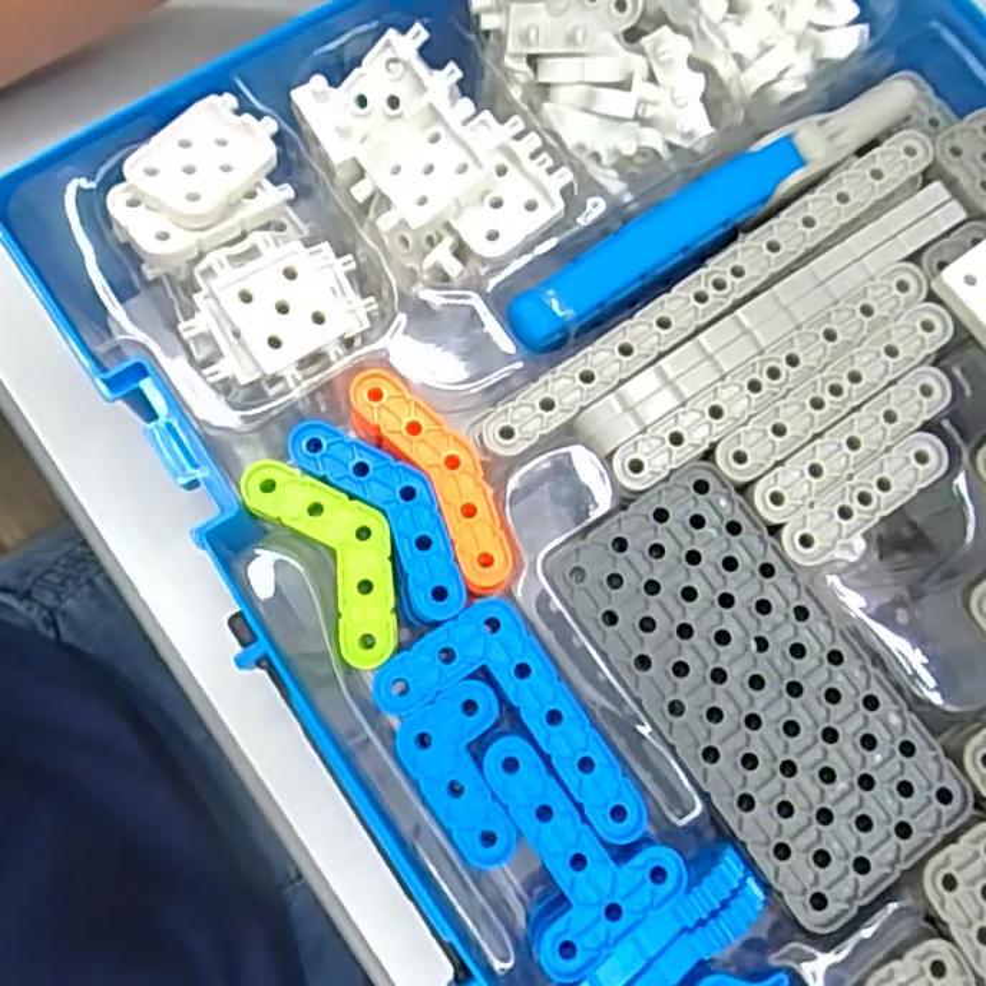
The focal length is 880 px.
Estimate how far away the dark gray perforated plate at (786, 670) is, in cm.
20.3
